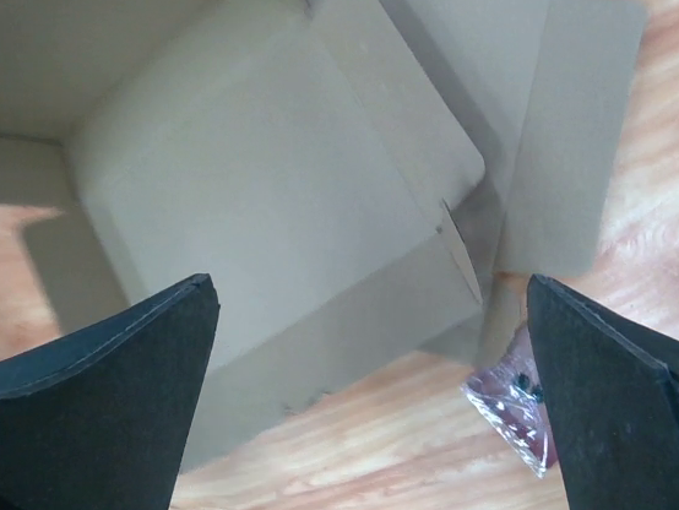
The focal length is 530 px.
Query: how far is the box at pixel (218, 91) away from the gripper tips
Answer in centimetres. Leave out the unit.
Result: 30.7
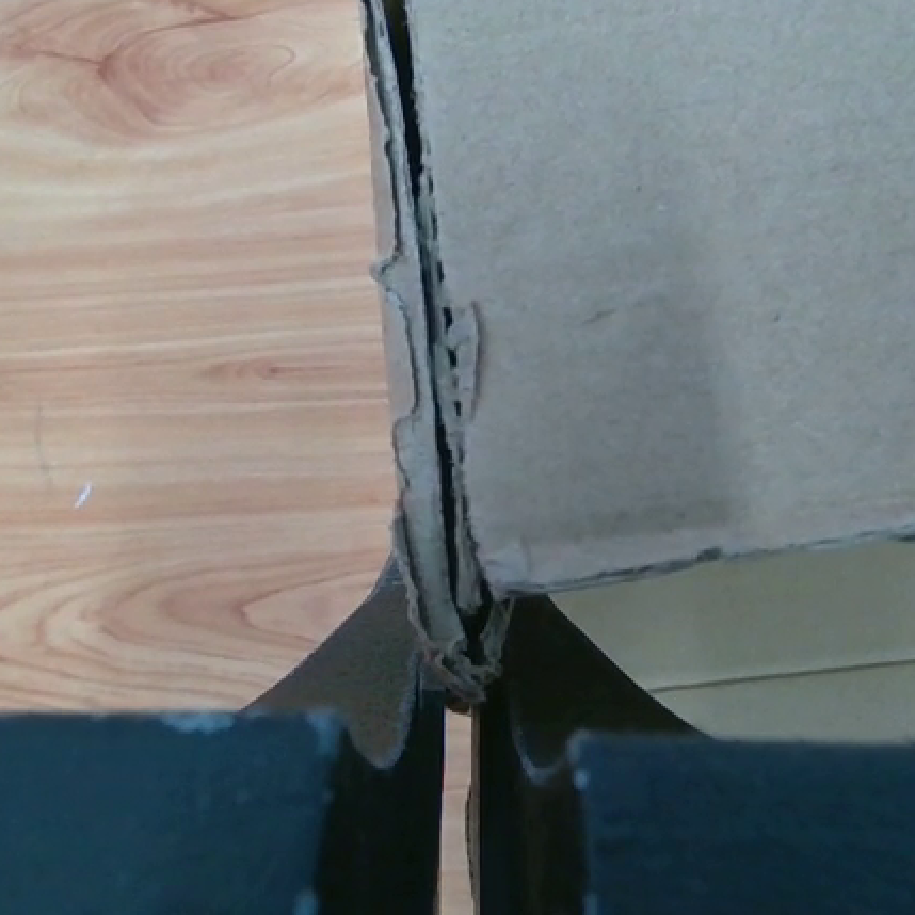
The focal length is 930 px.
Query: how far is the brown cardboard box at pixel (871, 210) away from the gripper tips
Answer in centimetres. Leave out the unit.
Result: 8.9
